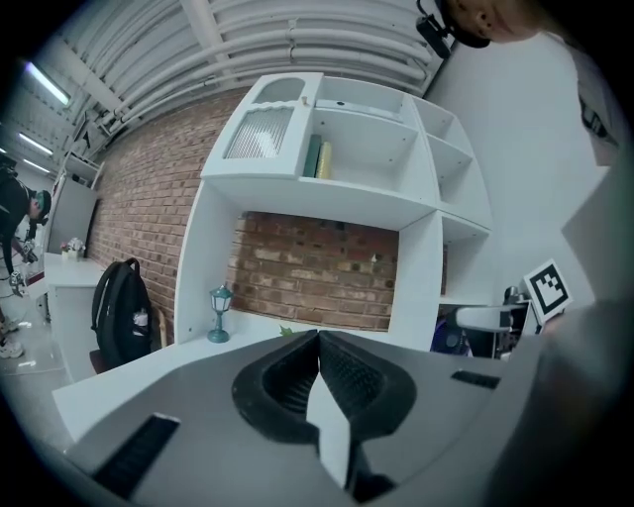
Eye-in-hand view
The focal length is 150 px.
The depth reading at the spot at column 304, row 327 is 54.5 cm.
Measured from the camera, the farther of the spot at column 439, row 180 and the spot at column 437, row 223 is the spot at column 439, row 180.
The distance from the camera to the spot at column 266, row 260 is 65.8 cm.
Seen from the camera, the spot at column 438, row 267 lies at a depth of 33.9 cm.
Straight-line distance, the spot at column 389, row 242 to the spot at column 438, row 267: 34.8 cm.
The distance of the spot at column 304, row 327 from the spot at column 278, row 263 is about 29.2 cm.
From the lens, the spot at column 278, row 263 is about 65.7 cm away.
